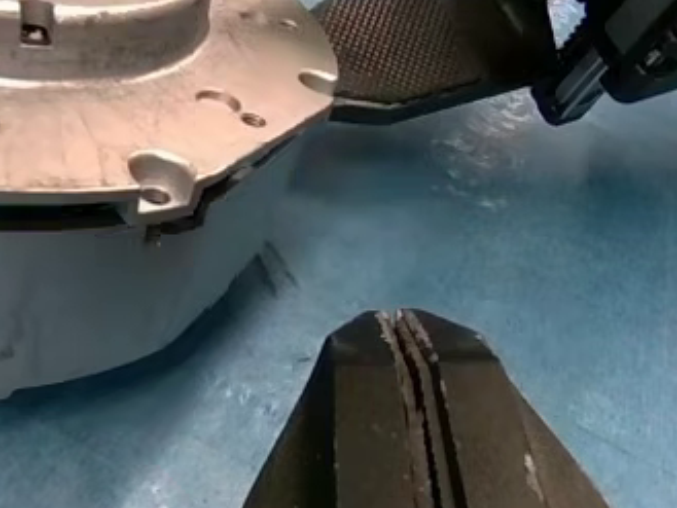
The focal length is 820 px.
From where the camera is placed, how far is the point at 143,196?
0.081 m

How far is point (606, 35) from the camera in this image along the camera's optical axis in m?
0.163

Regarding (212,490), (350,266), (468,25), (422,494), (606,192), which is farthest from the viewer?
(606,192)

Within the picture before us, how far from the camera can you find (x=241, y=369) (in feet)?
0.380

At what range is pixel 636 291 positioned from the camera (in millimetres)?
164

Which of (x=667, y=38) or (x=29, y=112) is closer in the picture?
(x=29, y=112)

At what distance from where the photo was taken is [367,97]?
151 millimetres

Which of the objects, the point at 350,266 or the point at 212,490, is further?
the point at 350,266

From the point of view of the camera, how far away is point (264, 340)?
0.398 ft

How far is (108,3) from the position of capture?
0.090 metres

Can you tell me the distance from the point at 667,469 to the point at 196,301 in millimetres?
79

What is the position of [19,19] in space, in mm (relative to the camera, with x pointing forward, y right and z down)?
(83, -33, -24)

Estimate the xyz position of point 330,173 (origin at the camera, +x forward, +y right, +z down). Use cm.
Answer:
(16.1, -0.1, -1.6)

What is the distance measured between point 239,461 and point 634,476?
0.062m

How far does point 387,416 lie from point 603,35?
119mm

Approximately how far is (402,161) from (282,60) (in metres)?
0.066

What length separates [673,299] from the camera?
16.6cm

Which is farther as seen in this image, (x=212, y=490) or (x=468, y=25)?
(x=468, y=25)

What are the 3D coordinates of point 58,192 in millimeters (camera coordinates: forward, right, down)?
(74, -26, -6)

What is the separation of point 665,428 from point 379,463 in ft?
0.283

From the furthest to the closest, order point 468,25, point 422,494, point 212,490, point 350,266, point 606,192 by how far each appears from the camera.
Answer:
1. point 606,192
2. point 468,25
3. point 350,266
4. point 212,490
5. point 422,494

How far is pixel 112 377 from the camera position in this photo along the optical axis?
0.353 feet
